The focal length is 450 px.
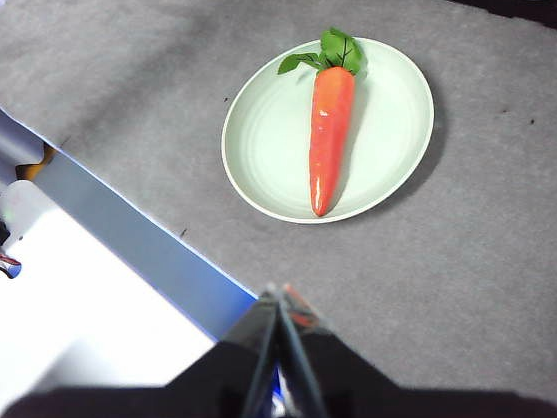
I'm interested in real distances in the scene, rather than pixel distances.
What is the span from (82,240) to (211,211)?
15.0 centimetres

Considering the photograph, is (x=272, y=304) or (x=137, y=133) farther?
(x=137, y=133)

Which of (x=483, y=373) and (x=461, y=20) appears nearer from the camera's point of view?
(x=483, y=373)

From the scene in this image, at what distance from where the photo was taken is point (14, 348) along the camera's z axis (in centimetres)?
45.3

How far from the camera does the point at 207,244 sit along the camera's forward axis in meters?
0.433

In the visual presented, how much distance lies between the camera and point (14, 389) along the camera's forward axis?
0.436m

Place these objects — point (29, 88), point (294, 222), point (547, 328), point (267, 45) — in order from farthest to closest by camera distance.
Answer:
point (29, 88)
point (267, 45)
point (294, 222)
point (547, 328)

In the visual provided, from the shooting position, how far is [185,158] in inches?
19.05

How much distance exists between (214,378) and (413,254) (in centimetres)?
31.4

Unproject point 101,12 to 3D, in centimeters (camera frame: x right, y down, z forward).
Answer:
(-24.5, -27.3, 63.1)

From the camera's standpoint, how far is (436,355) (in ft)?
1.098

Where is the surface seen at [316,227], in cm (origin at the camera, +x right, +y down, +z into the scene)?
(3.4, 1.7, 40.7)

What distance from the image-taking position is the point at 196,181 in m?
0.467

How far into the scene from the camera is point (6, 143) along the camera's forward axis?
4.997 ft

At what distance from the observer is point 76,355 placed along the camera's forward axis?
0.428m

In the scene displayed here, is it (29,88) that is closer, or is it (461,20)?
(461,20)

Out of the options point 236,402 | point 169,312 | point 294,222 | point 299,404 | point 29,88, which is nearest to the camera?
point 236,402

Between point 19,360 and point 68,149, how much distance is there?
240 mm

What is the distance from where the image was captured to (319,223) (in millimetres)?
408

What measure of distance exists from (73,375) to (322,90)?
350 millimetres

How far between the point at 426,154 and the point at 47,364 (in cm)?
40.6

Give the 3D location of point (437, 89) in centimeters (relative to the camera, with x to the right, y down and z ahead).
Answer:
(14.8, -11.2, 42.3)

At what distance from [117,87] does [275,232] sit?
0.296 meters
